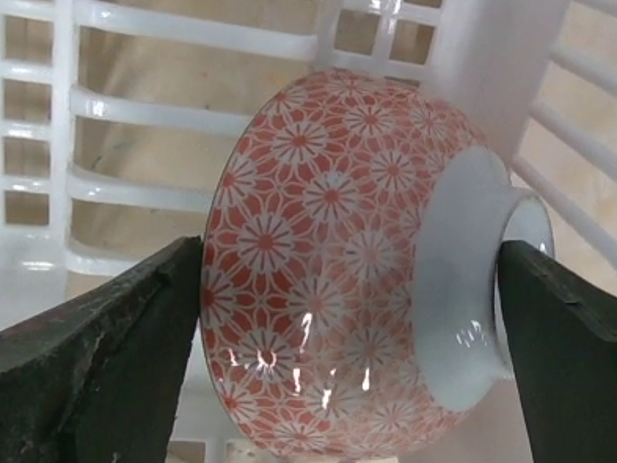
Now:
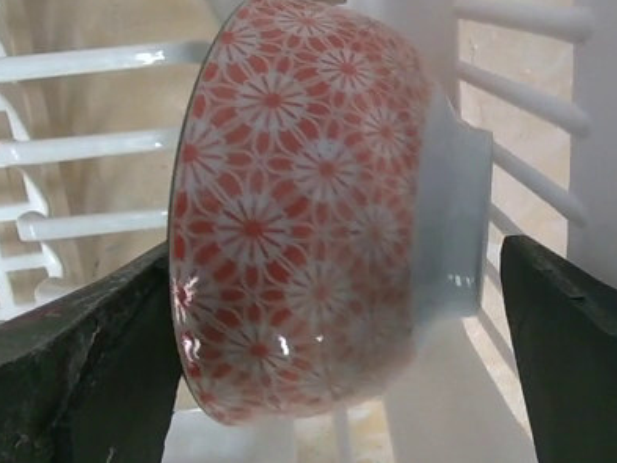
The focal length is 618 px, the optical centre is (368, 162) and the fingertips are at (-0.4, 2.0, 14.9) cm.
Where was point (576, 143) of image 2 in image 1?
out of view
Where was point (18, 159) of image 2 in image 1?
[54, 18]
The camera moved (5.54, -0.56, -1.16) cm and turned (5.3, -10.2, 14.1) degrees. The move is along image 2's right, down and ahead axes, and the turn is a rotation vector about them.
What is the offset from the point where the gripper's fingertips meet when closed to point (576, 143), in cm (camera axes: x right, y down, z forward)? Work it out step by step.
Same point in image 1: out of view, so can't triangulate
Estimated depth: about 12.9 cm
Right of the camera = (x - centre x) * depth / focal length = (576 - 368) * 12.9 / 618 = 4.3 cm
Down from the camera = (y - centre y) * depth / focal length = (143 - 162) * 12.9 / 618 = -0.4 cm
Offset = (right, down, depth) - fingertips = (4.3, -0.4, 12.9) - (-0.4, 2.0, 14.9) = (4.7, -2.4, -2.0) cm
Between the fingers? no
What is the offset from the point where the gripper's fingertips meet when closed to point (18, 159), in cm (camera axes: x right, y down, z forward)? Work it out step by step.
Same point in image 1: (54, 18)
Lens distortion: small
Corrected for the turn = (54, 18) rotated by (-5.3, 10.2, -14.1) degrees = (168, 146)
Shift in x = 168 - 18 = 150 px
Pixels from centre = 168 - 368 = -200 px
Depth = (focal length * move right - pixels from centre * move ahead) / shift = (618 * 5.54 - (-200) * (-1.16)) / 150 = (3423.72 - 232) / 150 = 3191.72 / 150 = 21.3 cm
Right of the camera = (x - centre x) * depth / focal length = (18 - 368) * 21.3 / 618 = -12.1 cm
Down from the camera = (y - centre y) * depth / focal length = (159 - 162) * 21.3 / 618 = -0.1 cm
Offset = (right, down, depth) - fingertips = (-12.1, -0.1, 21.3) - (-0.4, 2.0, 14.9) = (-11.7, -2.1, 6.4) cm
Between the fingers? no
